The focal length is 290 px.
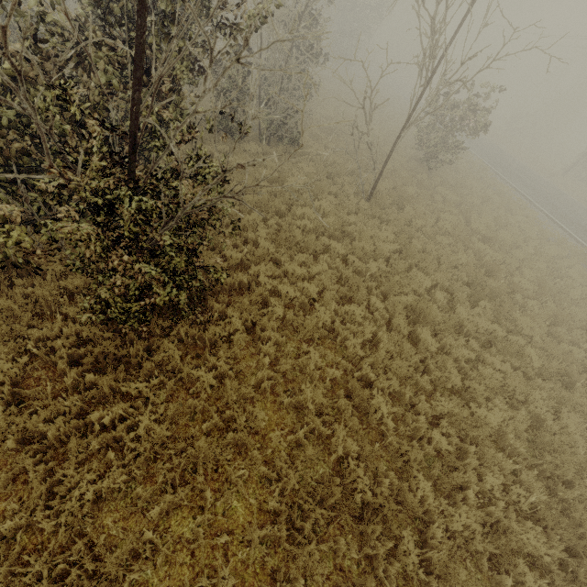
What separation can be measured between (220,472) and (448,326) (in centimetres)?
636

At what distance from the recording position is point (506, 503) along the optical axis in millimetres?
5266

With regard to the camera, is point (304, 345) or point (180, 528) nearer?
point (180, 528)

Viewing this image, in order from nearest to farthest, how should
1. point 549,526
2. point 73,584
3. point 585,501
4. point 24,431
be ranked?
point 73,584 < point 24,431 < point 549,526 < point 585,501

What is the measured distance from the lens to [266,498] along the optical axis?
4.33m

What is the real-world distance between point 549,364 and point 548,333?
2.49 m

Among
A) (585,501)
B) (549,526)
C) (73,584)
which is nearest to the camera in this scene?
(73,584)

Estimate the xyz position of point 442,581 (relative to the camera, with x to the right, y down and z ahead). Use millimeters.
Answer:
(2025, 3907, 3988)

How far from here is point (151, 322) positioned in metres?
5.28

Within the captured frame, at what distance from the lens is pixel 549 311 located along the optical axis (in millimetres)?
9602

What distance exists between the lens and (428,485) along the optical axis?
4711 millimetres

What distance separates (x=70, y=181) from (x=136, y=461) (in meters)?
3.51

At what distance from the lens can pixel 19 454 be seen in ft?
12.8

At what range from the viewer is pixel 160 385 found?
4727mm

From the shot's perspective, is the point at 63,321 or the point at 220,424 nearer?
the point at 220,424

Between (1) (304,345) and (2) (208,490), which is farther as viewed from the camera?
(1) (304,345)

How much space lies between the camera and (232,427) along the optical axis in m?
4.51

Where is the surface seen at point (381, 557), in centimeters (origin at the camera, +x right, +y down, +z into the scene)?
(119, 357, 398)

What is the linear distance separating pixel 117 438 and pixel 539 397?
841 centimetres

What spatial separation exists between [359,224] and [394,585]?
9104 millimetres

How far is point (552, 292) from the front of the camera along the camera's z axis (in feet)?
36.8
